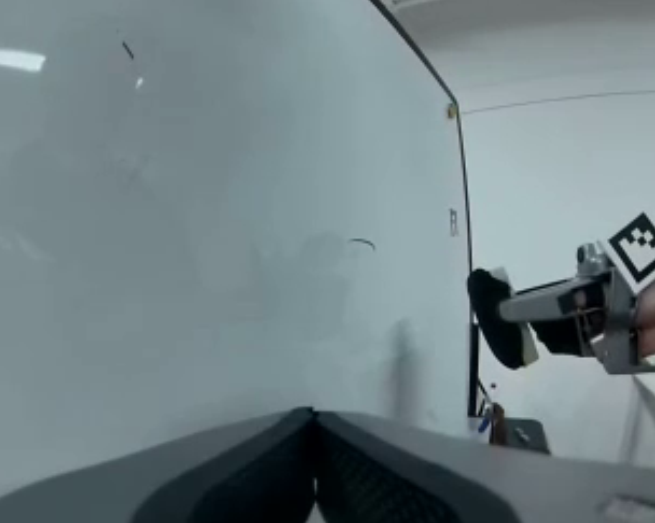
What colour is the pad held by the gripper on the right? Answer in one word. Black
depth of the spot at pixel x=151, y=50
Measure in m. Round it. Roughly 0.16 m from the viewpoint.
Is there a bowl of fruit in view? No, there isn't.
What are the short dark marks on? The short dark marks are on the whiteboard.
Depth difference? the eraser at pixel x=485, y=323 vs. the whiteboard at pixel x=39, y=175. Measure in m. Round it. I'd say 0.23 m.
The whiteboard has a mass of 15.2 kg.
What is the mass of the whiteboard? 15.2 kg
